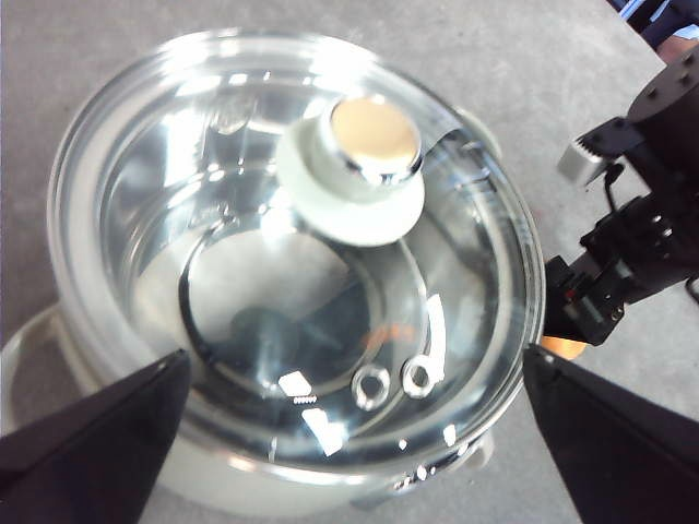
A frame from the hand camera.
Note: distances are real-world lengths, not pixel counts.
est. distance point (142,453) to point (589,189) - 0.566 m
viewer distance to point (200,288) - 0.310 m
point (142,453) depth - 0.106 m
